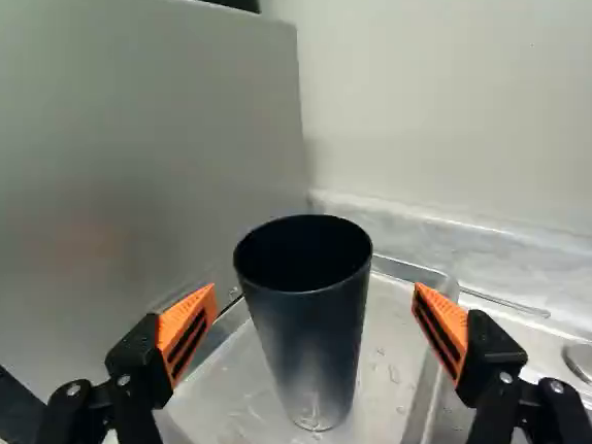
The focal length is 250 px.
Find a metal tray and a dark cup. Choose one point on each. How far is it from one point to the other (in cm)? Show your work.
Metal tray: at (386, 364), depth ≈ 25.3 cm
Dark cup: at (308, 337), depth ≈ 13.9 cm
Offset in the image plane ≈ 10.9 cm
Depth offset = 25.3 - 13.9 = 11.4 cm
Distance = √(offset in the image plane² + depth offset²) = √(10.9² + 11.4²) = 15.8 cm
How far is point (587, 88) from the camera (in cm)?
23.1
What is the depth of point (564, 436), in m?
0.08
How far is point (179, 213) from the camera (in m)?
0.22
